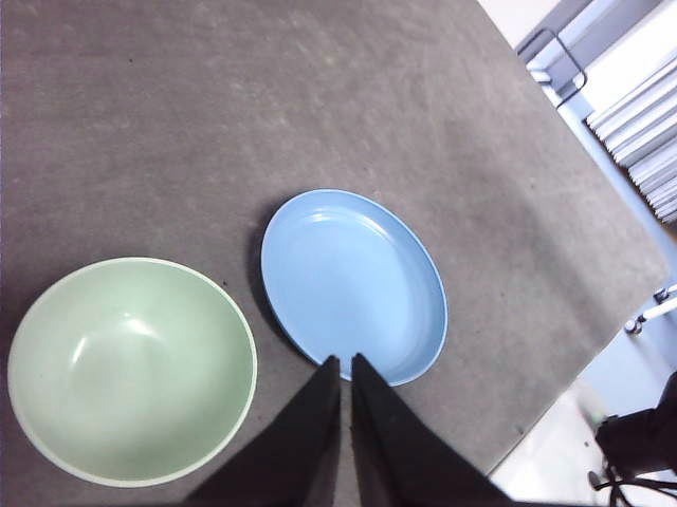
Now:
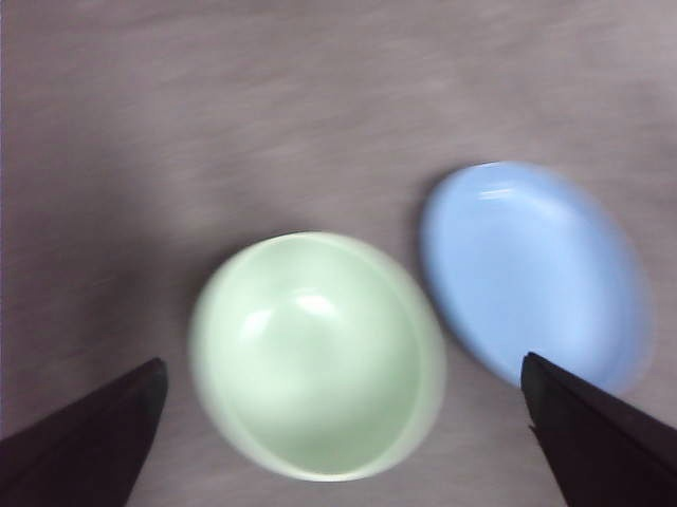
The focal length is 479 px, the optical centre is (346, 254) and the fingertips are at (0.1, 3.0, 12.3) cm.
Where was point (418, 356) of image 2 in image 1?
[247, 364]
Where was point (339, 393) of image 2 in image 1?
[166, 410]
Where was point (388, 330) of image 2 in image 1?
[218, 344]
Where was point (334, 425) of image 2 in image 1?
[162, 438]
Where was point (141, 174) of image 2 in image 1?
out of view
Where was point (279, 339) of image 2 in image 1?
[101, 364]
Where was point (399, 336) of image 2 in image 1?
[229, 351]
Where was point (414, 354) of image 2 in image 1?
[243, 363]
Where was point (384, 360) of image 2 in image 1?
[214, 374]
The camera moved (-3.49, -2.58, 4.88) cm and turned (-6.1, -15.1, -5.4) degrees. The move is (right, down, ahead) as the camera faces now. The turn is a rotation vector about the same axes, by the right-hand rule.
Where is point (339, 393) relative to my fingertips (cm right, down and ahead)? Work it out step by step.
Match in image 1: (166, 410)
Lens distortion: small
Without the rotation = (166, 410) rotated by (6.1, 15.1, 5.4) degrees = (292, 337)
Parallax in y = 337 - 393 = -56 px
Pixels from centre = 337 - 254 = 83 px
Depth = (focal length * move down - pixels from centre * move ahead) / parallax = (479 * (-2.58) - 83 * 4.88) / (-56) = (-1235.82 - 405.04) / (-56) = -1640.86 / (-56) = 29.3 cm
Right of the camera = (x - centre x) * depth / focal length = (339 - 346) * 29.3 / 479 = -0.4 cm
Down from the camera = (y - centre y) * depth / focal length = (393 - 254) * 29.3 / 479 = 8.5 cm
From the fingertips = (right, down, depth) - fingertips = (-0.4, 8.5, 29.3) - (0.1, 3.0, 12.3) = (-0.5, 5.5, 17.0) cm
Between the fingers? no
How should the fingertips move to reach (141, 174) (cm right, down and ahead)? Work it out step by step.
Match in image 1: out of view, so can't triangulate
Depth: about 32.2 cm
Right of the camera = (x - centre x) * depth / focal length = (141 - 346) * 32.2 / 479 = -13.8 cm
Down from the camera = (y - centre y) * depth / focal length = (174 - 254) * 32.2 / 479 = -5.4 cm
From the fingertips = (right, down, depth) - fingertips = (-13.8, -5.4, 32.2) - (0.1, 3.0, 12.3) = (-13.9, -8.4, 19.9) cm
Between the fingers? no
